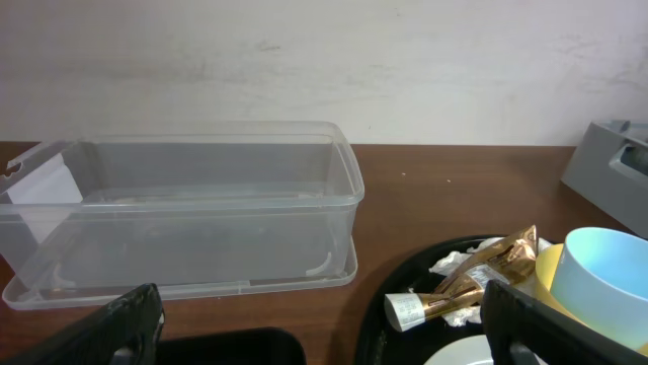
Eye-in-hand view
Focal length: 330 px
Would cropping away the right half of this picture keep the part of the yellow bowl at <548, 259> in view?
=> No.
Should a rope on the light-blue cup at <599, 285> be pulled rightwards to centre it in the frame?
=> No.
